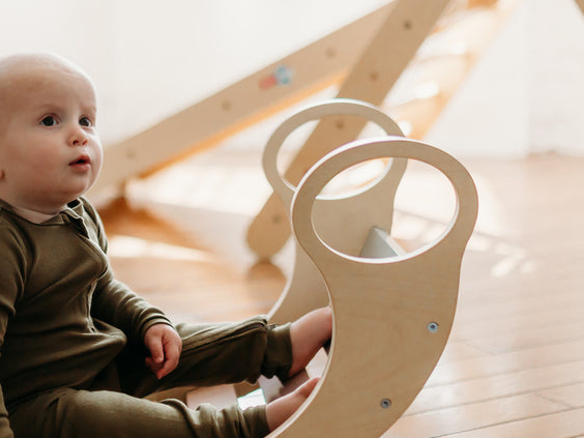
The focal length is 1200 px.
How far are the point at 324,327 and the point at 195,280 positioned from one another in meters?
0.86

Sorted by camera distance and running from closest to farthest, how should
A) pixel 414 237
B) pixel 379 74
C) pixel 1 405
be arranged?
pixel 1 405 < pixel 379 74 < pixel 414 237

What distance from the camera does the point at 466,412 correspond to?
1.47 m

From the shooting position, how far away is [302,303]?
1496 millimetres

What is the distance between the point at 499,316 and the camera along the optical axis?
191 cm

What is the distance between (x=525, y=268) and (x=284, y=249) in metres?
0.44

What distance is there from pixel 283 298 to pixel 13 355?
481mm

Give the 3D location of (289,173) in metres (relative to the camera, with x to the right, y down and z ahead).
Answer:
(-0.01, -0.08, 2.11)

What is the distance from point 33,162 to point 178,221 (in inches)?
61.7

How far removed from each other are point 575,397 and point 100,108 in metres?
2.58

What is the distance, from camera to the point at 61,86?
1.03 metres

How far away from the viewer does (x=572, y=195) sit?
3.06m

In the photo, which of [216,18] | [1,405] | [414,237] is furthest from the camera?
[216,18]

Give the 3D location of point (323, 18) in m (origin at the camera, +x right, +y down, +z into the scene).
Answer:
(0.09, -0.60, 3.64)

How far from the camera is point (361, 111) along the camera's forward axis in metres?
1.42

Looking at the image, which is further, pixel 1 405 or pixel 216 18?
pixel 216 18

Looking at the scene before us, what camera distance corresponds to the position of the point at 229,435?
1.09 metres

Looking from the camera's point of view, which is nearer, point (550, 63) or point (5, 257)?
point (5, 257)

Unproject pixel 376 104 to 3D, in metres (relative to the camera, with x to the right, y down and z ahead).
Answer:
(0.14, -0.20, 2.07)

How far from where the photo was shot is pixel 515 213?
278cm

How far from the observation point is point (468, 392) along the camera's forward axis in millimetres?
1544

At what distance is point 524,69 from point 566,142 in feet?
1.08

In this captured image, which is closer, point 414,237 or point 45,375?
point 45,375
